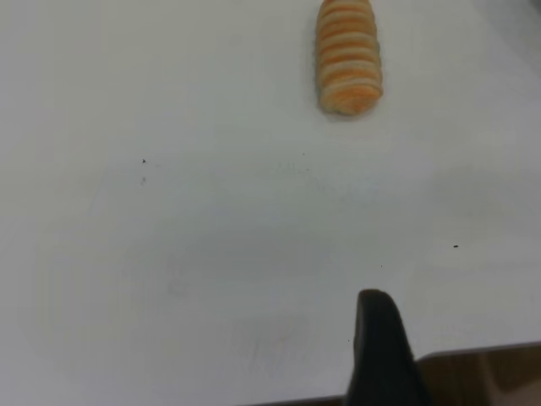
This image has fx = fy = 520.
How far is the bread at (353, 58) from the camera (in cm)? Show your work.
True size ≈ 6.5 cm
Endpoints: (315, 58), (380, 58)
Size in pixels = 380 - 315 = 65 px
Distance = focal length × true size / size in pixels = 520 × 6.5 / 65 = 52.0 cm
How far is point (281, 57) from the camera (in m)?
0.556
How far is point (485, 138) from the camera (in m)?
0.512
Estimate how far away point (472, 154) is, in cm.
50.4
